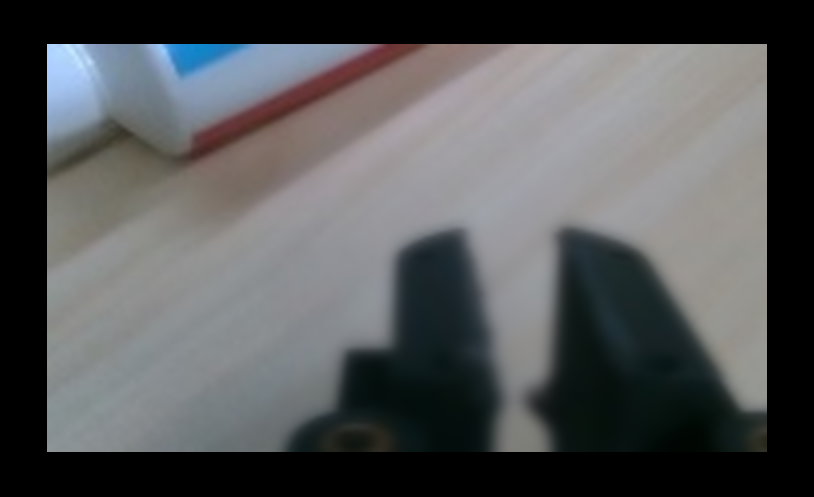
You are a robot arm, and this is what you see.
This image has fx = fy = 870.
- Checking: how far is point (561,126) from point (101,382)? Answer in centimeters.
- Somewhere around 9.7 cm.
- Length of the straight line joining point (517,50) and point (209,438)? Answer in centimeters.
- About 9.9 cm, straight-line.
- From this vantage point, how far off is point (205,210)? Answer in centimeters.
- That's 15.8 cm.
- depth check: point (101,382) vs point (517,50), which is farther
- Point (517,50) is the farther one.
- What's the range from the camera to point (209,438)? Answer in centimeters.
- Roughly 13.9 cm.
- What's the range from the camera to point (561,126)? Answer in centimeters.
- Estimated at 17.2 cm.
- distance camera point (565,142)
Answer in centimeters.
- 17.0 cm from the camera.
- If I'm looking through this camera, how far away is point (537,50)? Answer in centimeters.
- About 18.1 cm.
